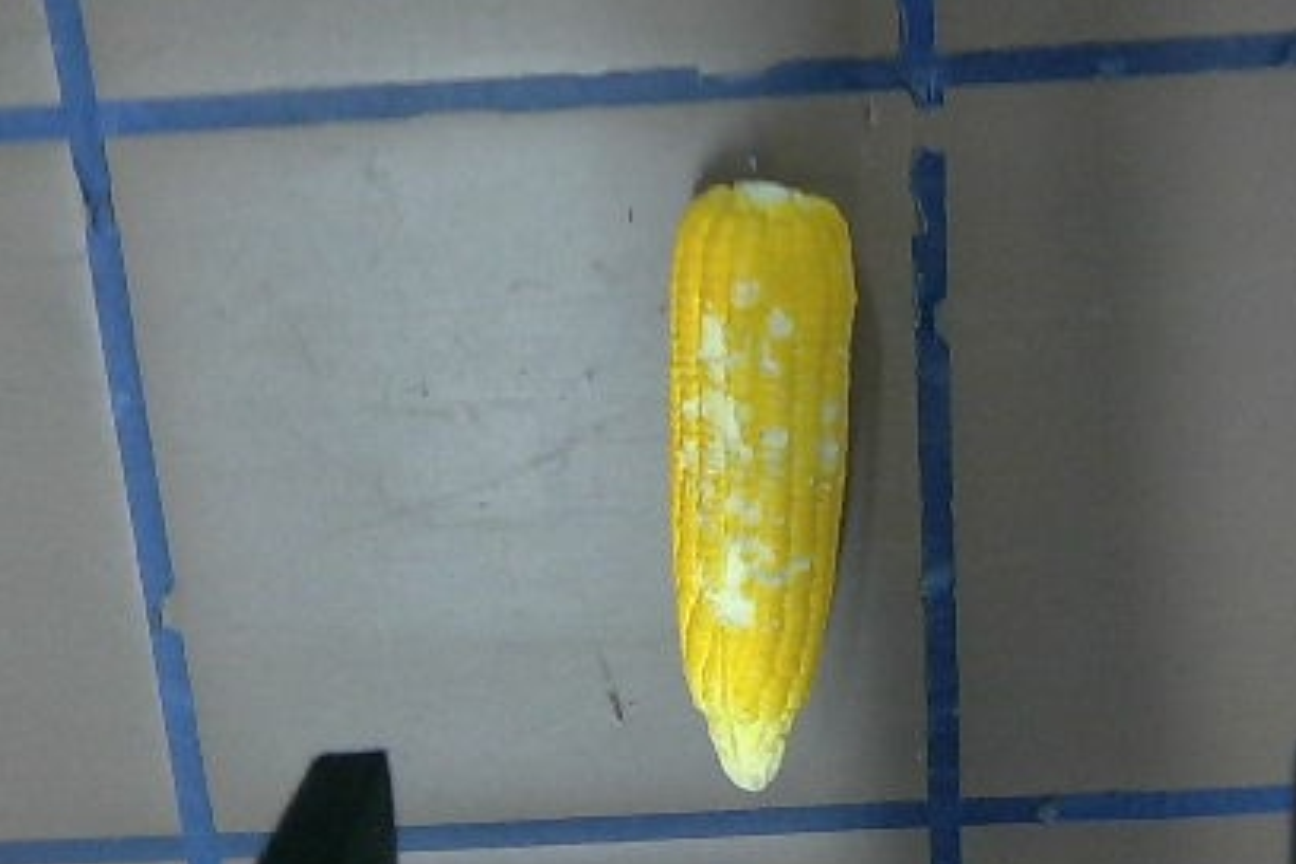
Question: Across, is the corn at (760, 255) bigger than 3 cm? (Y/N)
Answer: Y

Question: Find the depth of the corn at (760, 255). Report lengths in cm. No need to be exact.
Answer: 38 cm

